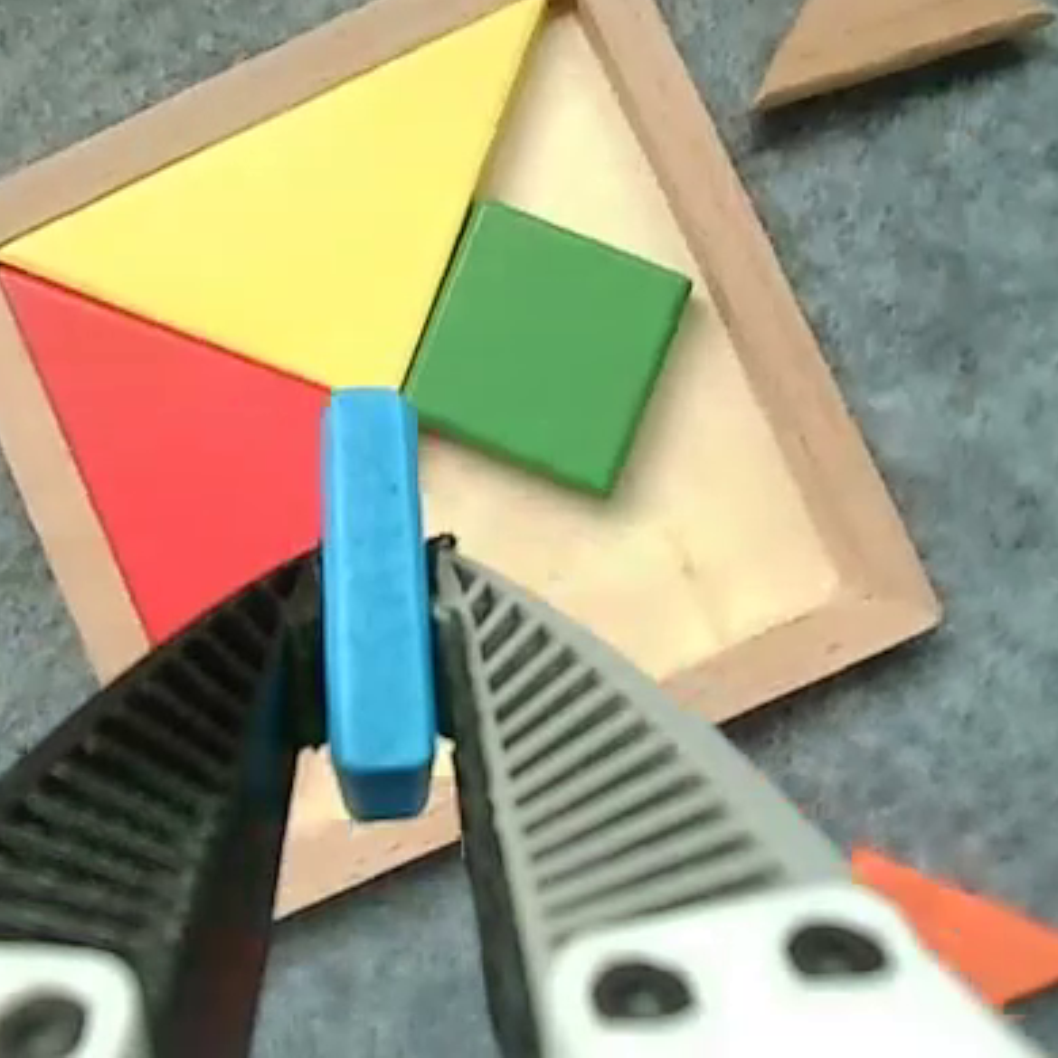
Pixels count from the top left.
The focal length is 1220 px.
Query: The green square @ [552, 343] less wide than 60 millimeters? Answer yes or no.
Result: Yes.
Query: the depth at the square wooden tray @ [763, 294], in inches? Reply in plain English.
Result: In camera coordinates, the square wooden tray @ [763, 294] has a depth of 7.3 inches.
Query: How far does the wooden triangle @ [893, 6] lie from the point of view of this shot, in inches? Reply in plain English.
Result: Looking through the camera, the wooden triangle @ [893, 6] is about 7.3 inches away.
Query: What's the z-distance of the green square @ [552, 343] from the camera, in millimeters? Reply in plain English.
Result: The depth of the green square @ [552, 343] is 186 millimeters.
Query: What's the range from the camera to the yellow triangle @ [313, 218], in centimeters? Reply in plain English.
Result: The estimated depth of the yellow triangle @ [313, 218] from the camera is 19.0 centimeters.
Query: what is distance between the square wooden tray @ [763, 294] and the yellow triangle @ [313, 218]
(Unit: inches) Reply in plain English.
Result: A straight line from the square wooden tray @ [763, 294] to the yellow triangle @ [313, 218] would be 2.8 inches long.
